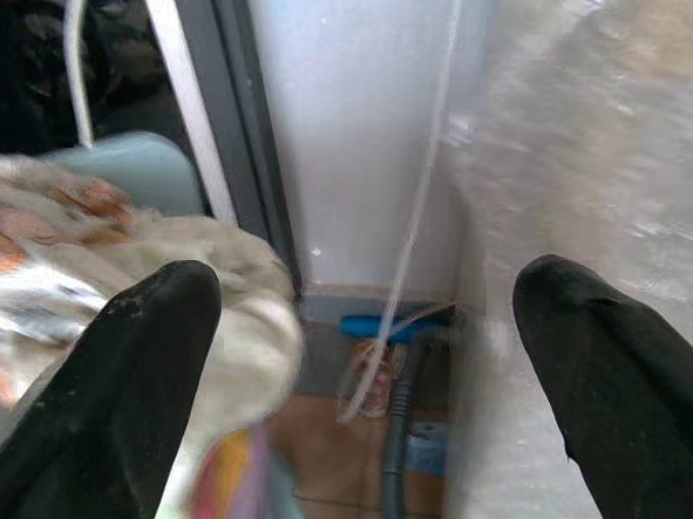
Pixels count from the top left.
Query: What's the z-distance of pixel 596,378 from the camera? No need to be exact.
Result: Roughly 7 centimeters.
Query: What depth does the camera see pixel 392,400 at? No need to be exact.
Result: About 89 centimeters from the camera.
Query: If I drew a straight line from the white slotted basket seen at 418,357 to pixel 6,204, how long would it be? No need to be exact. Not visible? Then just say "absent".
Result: absent
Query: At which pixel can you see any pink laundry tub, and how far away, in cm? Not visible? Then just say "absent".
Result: absent
